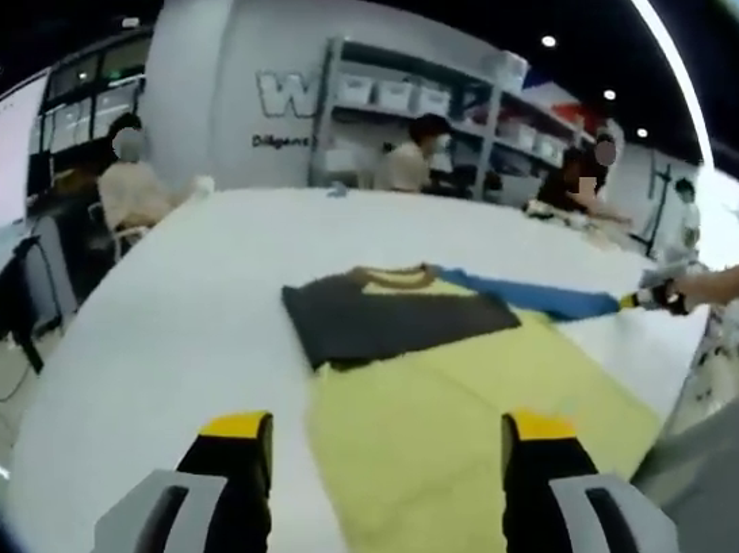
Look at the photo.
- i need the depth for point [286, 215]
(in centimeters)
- 70.5 centimeters
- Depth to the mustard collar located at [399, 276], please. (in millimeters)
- 447 millimeters
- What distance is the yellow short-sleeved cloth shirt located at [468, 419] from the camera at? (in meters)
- 0.219 meters
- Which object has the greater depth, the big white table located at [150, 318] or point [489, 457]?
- the big white table located at [150, 318]
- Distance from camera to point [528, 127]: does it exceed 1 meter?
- yes
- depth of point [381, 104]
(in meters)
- 2.053 meters
